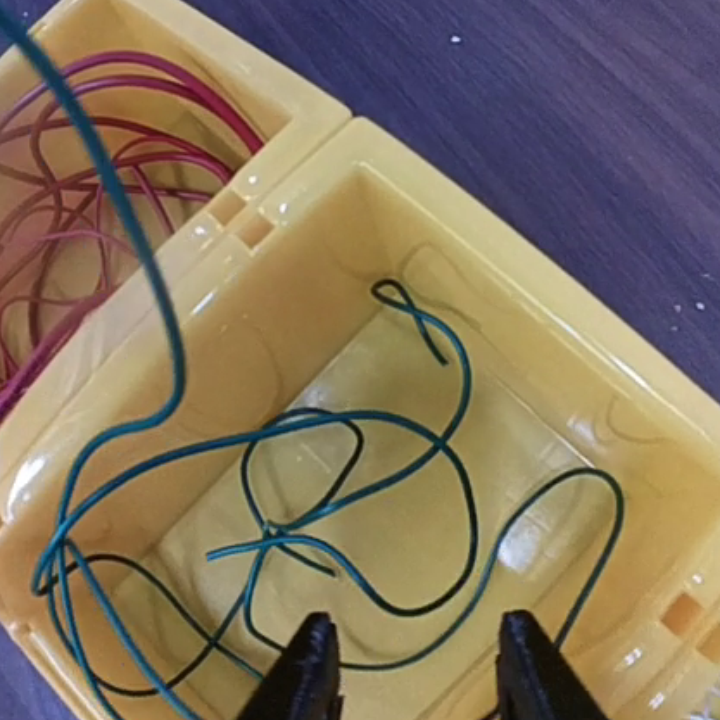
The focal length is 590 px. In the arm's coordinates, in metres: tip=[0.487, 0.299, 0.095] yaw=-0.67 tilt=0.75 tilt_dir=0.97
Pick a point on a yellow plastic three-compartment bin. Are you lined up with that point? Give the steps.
Yellow plastic three-compartment bin: at (337, 209)
Going straight down, the gripper lands at: (435, 594)
Gap right in the picture: about -0.016 m
Gap up in the picture: about 0.086 m
Picture right, in the arm's axes = (cos(yaw), sin(yaw)) = (cos(-0.67), sin(-0.67)) = (0.784, -0.621)
Picture up, in the arm's axes = (-sin(yaw), cos(yaw)) = (0.621, 0.784)
Move = gap right * picture right + gap up * picture up = -0.016 * (0.784, -0.621) + 0.086 * (0.621, 0.784) = (0.041, 0.077) m
Target = tip + move = (0.487, 0.299) + (0.041, 0.077) = (0.528, 0.376) m
Length of the move = sqrt(0.041^2 + 0.077^2) = 0.087 m
Lined up (within 0.02 m)? 0.087 >= 0.02, so no
